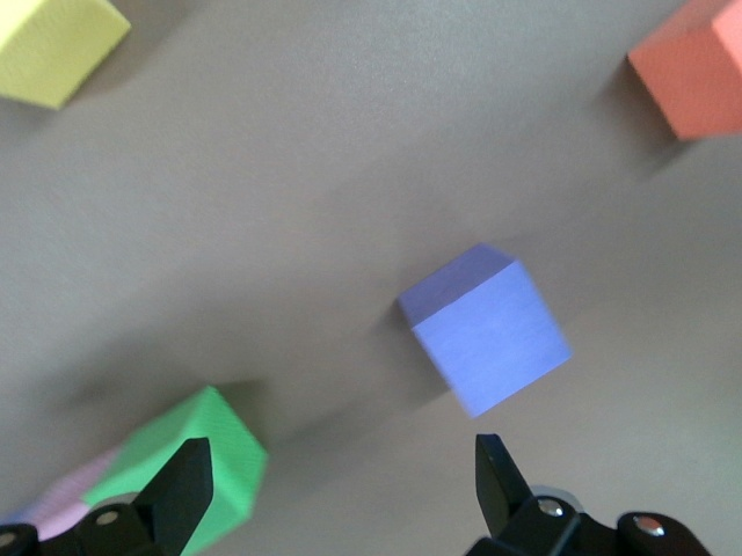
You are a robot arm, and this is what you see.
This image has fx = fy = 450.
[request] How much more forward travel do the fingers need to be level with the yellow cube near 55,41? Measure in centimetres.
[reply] 5.3 centimetres
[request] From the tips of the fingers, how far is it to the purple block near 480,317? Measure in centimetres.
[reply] 9.2 centimetres
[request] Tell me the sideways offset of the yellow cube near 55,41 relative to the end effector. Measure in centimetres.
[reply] Left by 13.0 centimetres
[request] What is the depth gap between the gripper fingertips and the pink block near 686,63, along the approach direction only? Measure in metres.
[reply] 0.067 metres
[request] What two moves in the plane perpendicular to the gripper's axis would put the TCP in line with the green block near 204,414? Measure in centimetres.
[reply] Left by 8.3 centimetres, then down by 2.6 centimetres
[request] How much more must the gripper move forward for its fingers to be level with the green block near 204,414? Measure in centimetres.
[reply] 8.5 centimetres
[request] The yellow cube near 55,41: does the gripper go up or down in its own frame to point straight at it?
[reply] Up
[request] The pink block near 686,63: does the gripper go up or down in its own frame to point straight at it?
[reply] Up
